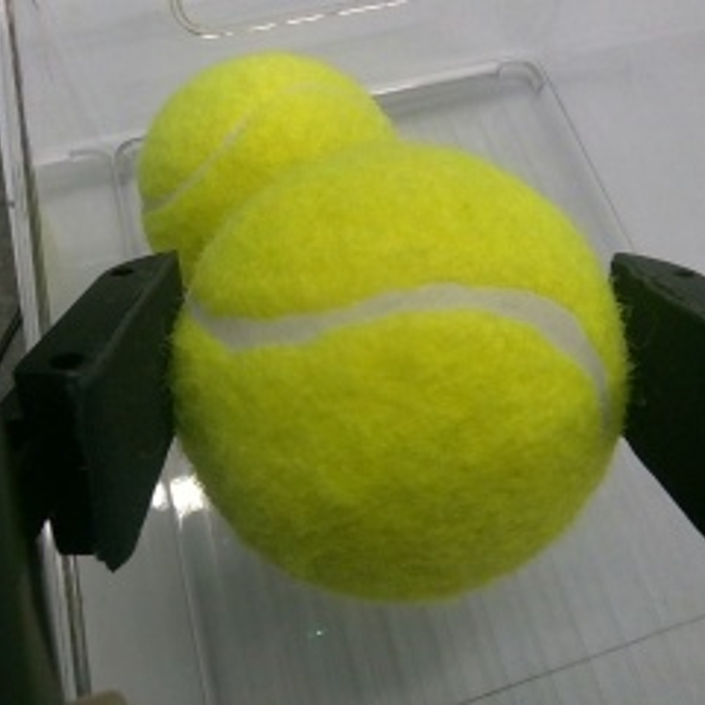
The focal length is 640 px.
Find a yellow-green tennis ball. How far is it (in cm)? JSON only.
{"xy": [400, 345], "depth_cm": 7.8}
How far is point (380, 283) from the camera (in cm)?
7.9
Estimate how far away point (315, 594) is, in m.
0.156
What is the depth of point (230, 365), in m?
0.087
